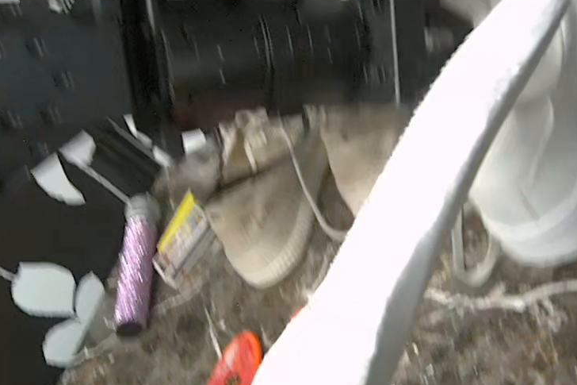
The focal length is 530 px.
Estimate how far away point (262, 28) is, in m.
0.245
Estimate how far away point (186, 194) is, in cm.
76.6
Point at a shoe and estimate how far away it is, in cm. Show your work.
Location: (257, 209)
Endpoints: (220, 187), (312, 210)
Size in pixels = √((312 − 220)² + (210 − 187)²) = 95 px
Physical size ≈ 8.9 cm
Distance from the camera = focal length × physical size ÷ size in pixels = 530 × 8.9 ÷ 95 = 49.7 cm
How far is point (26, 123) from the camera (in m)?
0.200
